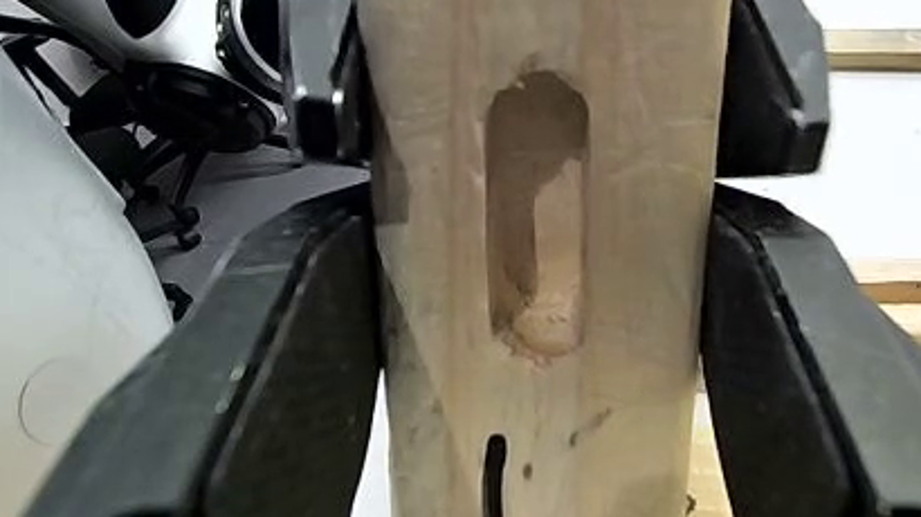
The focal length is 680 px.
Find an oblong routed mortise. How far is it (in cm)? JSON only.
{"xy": [540, 203], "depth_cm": 8.0}
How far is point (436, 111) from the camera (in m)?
0.07
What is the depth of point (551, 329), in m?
0.08
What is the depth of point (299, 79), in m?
0.07
